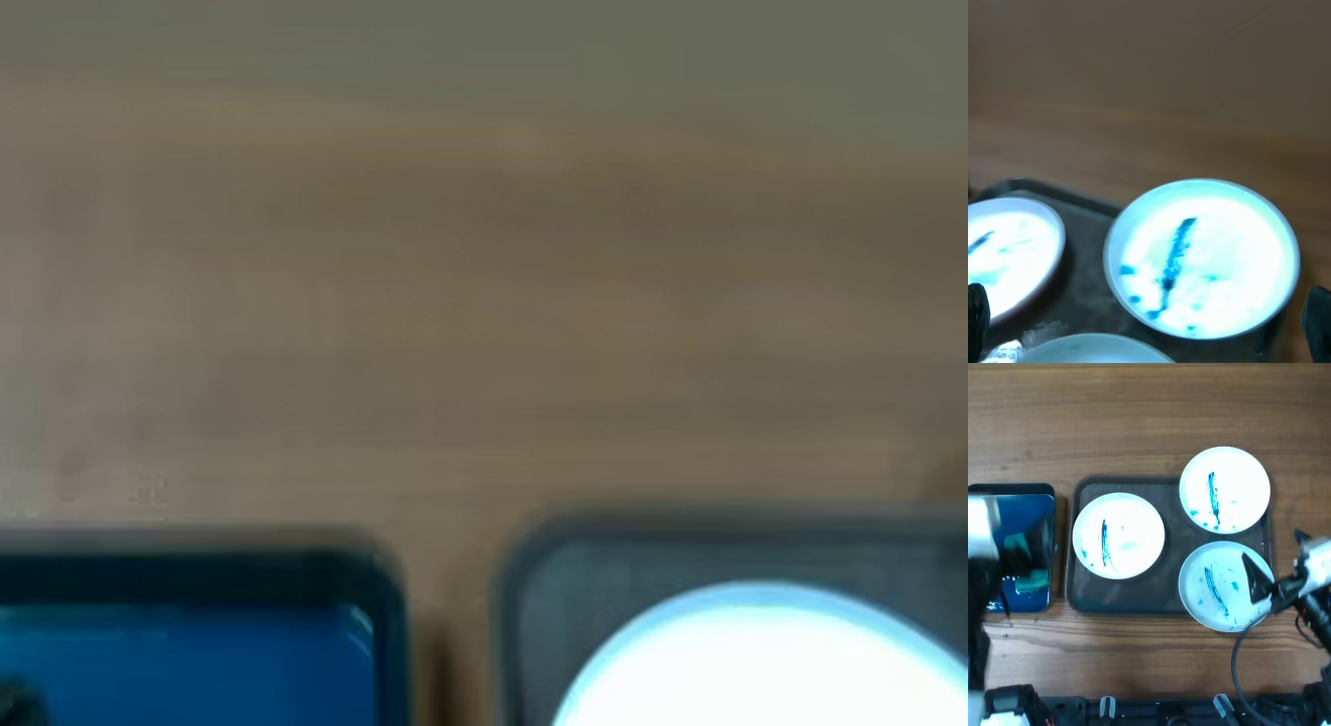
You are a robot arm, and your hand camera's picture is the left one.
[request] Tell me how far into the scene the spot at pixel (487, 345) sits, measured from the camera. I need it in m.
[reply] 0.486 meters
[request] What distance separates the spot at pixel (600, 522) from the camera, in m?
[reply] 0.415 meters
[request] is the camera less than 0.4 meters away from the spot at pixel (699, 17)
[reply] nope
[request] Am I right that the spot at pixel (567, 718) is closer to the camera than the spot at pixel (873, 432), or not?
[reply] yep
